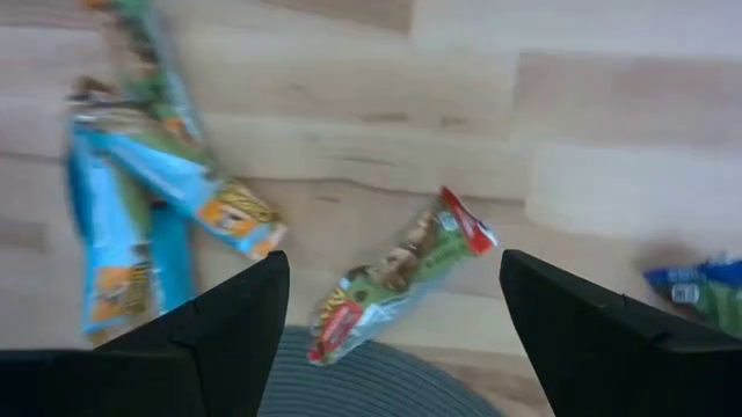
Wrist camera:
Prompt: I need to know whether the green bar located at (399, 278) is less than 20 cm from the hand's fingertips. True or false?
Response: true

